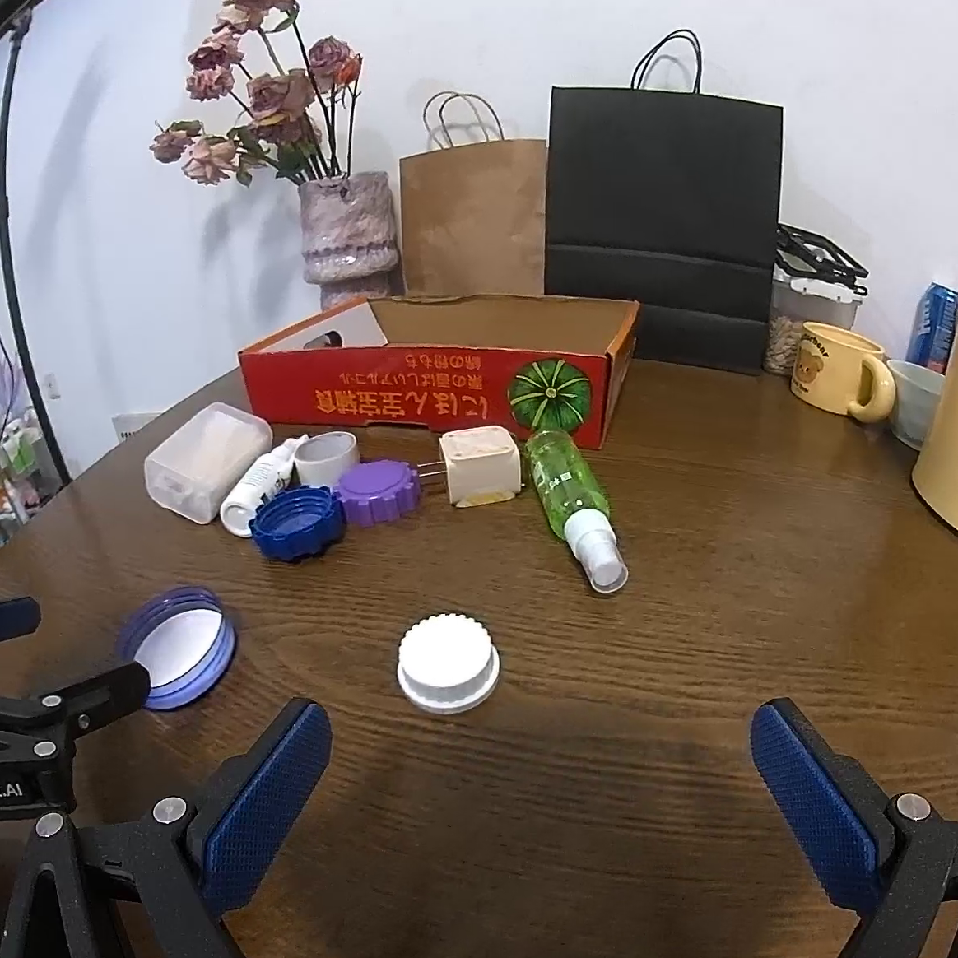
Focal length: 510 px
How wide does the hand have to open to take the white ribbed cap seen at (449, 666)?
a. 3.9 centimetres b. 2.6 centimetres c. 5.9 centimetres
a
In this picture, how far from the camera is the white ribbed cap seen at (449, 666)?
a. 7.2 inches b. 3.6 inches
a
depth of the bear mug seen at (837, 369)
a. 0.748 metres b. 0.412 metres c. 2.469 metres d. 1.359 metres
b
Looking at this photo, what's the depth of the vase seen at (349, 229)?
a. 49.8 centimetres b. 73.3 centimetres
a
